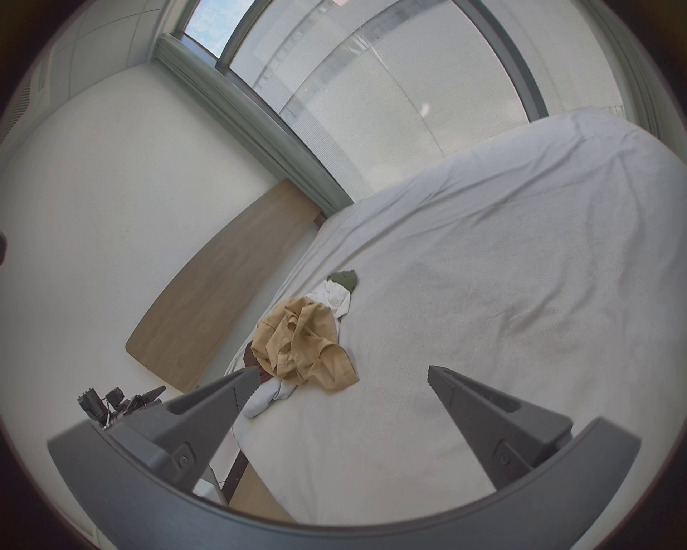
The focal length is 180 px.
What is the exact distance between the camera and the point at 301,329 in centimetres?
44.0

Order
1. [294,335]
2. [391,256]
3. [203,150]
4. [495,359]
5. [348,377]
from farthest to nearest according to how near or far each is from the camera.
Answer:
[203,150]
[391,256]
[294,335]
[348,377]
[495,359]

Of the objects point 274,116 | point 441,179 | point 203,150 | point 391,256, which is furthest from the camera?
point 274,116

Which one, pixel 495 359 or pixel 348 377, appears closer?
pixel 495 359

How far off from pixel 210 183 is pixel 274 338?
1.13 m

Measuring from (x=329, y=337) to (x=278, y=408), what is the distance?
0.24 m

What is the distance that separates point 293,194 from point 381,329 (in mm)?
1277

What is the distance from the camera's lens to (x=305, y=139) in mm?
1189

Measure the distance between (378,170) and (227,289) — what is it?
3.988 ft

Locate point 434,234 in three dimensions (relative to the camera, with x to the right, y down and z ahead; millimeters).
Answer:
(255, -116, 477)

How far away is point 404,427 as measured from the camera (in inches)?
8.67

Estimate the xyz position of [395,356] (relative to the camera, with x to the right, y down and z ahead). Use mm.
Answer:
(99, 150, 323)

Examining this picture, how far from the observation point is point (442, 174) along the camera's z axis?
0.70 meters

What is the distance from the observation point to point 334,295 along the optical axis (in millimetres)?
532

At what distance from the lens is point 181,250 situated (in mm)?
796

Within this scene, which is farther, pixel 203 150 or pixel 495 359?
pixel 203 150

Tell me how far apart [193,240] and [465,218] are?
1.23m

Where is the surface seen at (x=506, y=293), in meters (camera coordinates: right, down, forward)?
(0.272, 0.030, 0.243)

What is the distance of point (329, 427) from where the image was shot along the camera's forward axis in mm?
293

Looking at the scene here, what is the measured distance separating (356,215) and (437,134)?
0.71m

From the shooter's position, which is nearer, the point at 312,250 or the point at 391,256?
the point at 391,256

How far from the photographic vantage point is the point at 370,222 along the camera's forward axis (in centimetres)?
84.2

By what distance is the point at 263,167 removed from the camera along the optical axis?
1.29 m
